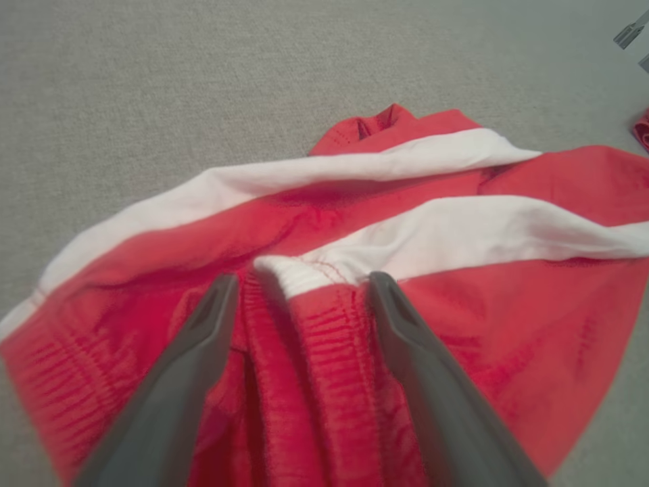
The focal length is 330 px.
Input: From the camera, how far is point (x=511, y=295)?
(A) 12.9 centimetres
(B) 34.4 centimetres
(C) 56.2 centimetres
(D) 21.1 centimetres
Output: A
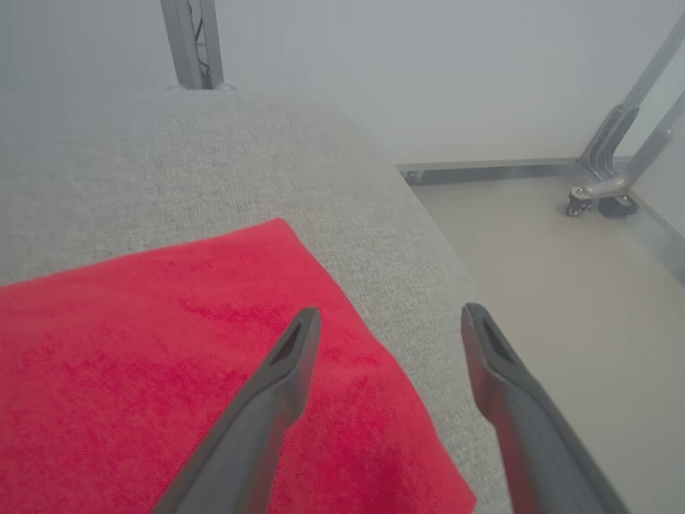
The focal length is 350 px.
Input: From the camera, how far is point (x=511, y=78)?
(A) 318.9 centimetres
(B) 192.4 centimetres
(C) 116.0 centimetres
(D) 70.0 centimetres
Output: D
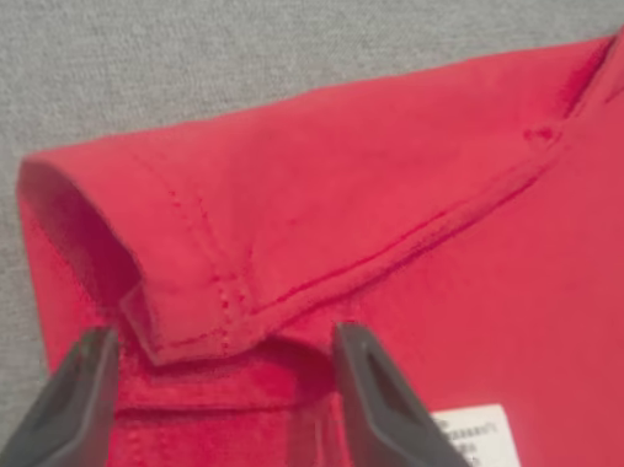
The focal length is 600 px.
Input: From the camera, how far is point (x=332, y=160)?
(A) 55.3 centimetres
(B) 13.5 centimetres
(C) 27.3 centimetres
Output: B
